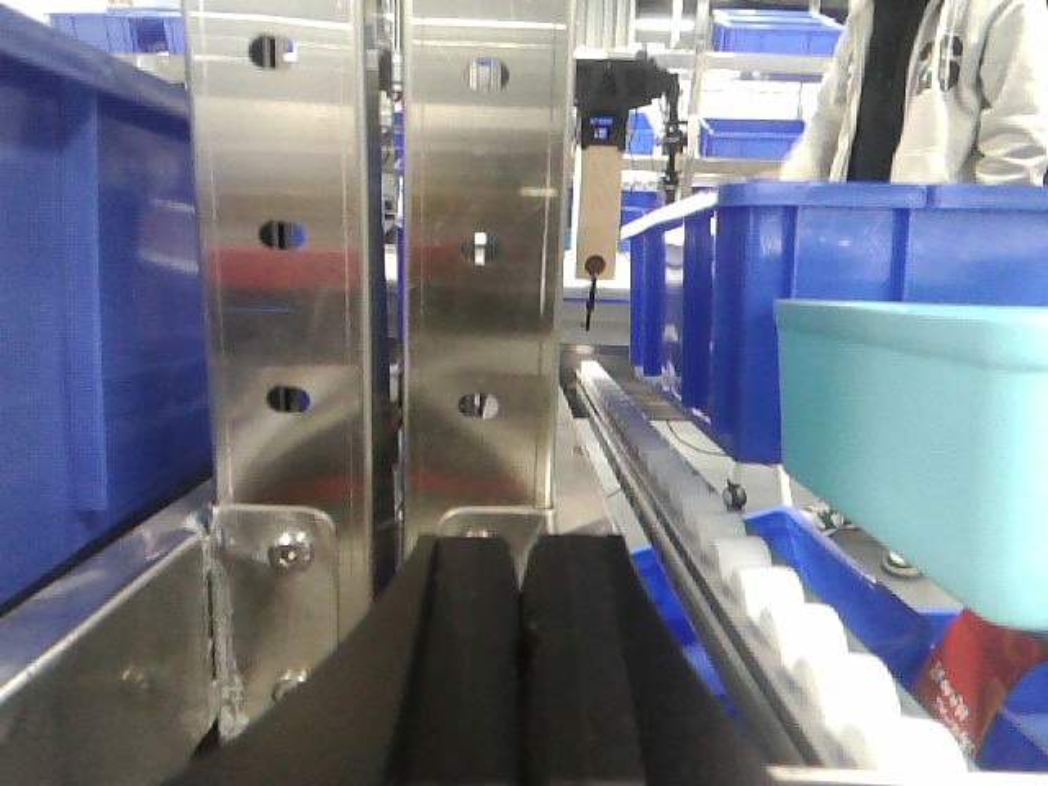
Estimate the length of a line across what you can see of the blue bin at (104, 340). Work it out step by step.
Physical size ≈ 15.5 cm
Opposite edges: (104, 56), (104, 536)
Size in pixels = 536 - 56 = 480 px
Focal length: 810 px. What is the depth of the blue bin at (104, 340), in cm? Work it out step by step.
Depth = focal length * physical size / size in pixels = 810 * 15.5 / 480 = 26.2 cm
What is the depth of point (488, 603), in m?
0.099
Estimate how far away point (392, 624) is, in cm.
9.3
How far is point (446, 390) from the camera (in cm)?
25.0
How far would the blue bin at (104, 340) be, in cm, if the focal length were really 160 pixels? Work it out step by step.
Depth = focal length * physical size / size in pixels = 160 * 15.5 / 480 = 5.2 cm
